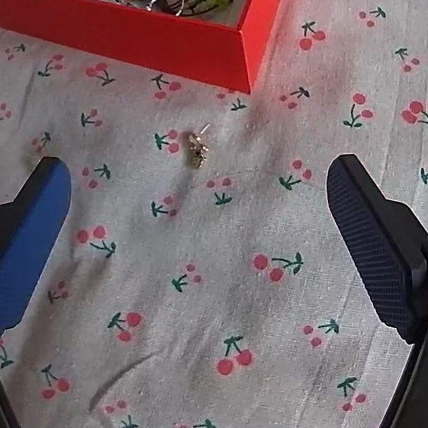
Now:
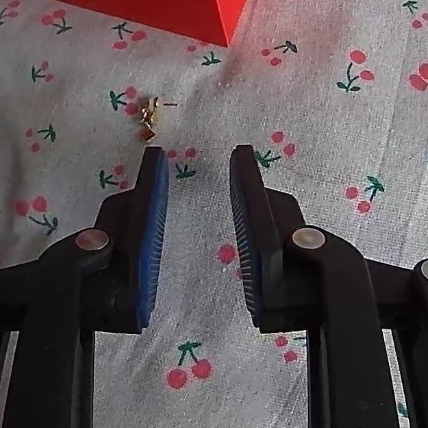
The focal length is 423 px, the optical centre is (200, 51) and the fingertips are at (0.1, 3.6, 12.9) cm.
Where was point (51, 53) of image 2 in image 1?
[98, 102]
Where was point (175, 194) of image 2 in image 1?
[216, 217]
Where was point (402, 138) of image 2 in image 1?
[397, 162]
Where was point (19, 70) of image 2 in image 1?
[69, 116]
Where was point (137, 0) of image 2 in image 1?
[175, 58]
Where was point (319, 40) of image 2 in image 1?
[327, 86]
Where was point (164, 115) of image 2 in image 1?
[202, 152]
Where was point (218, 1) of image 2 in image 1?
[246, 61]
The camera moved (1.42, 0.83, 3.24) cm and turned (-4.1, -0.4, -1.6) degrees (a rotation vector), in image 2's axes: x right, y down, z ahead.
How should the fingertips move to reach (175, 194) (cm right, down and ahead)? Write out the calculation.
Match in image 1: (216, 217)
Lens distortion: large, but it mostly cancels out here
Corrected for the turn = (216, 217) rotated by (4.1, 0.4, 1.6) degrees = (214, 183)
Disparity in x = 214 - 175 = 39 px
Pixels from centre = 214 - 200 = 14 px
Depth = (focal length × move right - pixels from centre × move ahead) / disparity = (423 × 1.42 - 14 × 3.24) / 39 = (600.66 - 45.36) / 39 = 555.3 / 39 = 14.2 cm
Right of the camera ≈ -0.9 cm
Down from the camera ≈ 5.0 cm
Offset = (right, down, depth) - fingertips = (-0.9, 5.0, 14.2) - (0.1, 3.6, 12.9) = (-1.0, 1.4, 1.3) cm
Would closing now pinch that exact spot? maybe
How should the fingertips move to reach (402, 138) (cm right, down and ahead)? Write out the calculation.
Match in image 1: (397, 162)
Lens distortion: too large to triangulate
Depth by eye ≈ 12.8 cm
Right of the camera ≈ 6.8 cm
Down from the camera ≈ 2.9 cm
Offset = (right, down, depth) - fingertips = (6.8, 2.9, 12.8) - (0.1, 3.6, 12.9) = (6.7, -0.7, -0.1) cm
Would closing now pinch that exact spot? no
